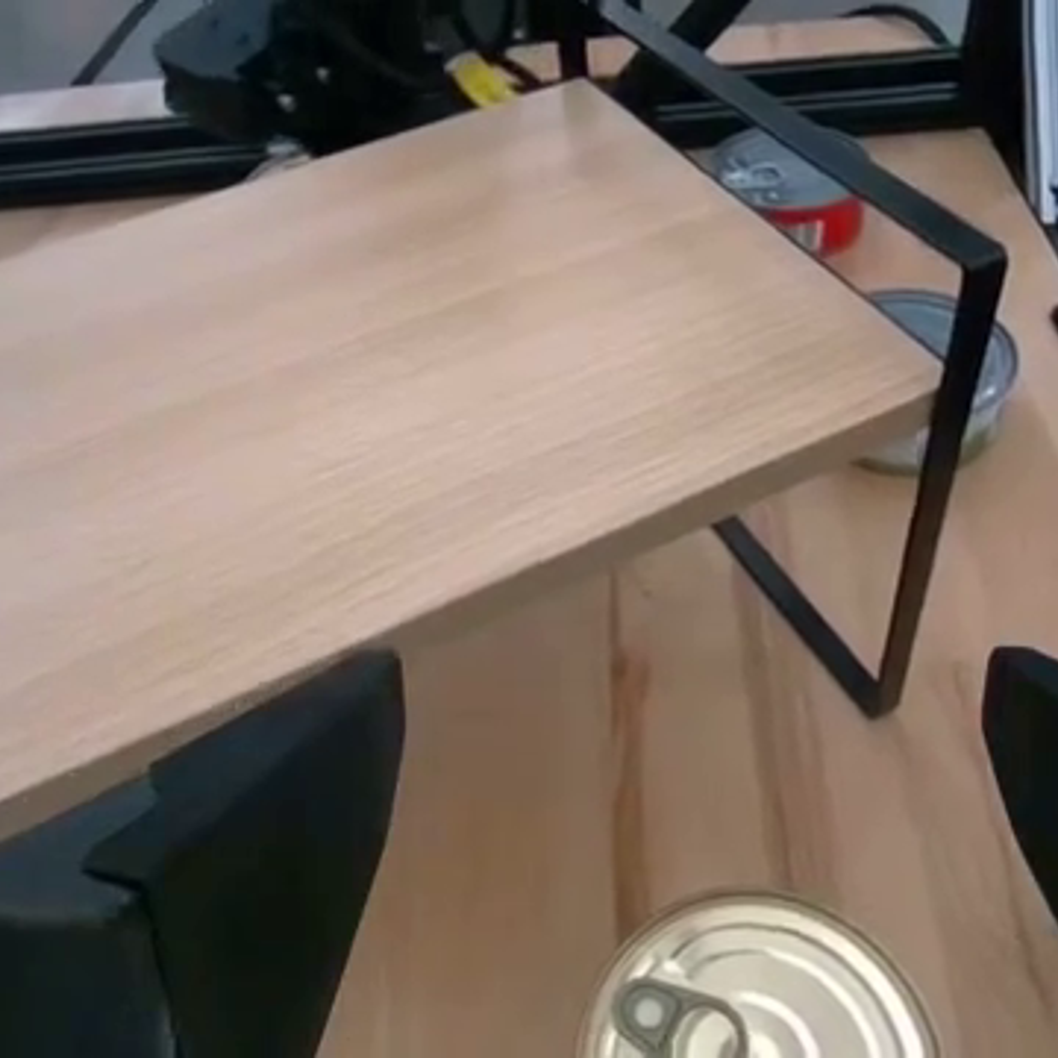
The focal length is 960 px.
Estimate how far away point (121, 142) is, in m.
0.648
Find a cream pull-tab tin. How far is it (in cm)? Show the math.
Location: (765, 985)
Edges: (606, 975), (900, 975)
Apparent span = 900 - 606 = 294 px
Actual span ≈ 7.3 cm
Depth = focal length × actual span / apparent span = 960 × 7.3 / 294 = 23.8 cm
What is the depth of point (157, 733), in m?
0.174
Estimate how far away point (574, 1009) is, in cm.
27.2
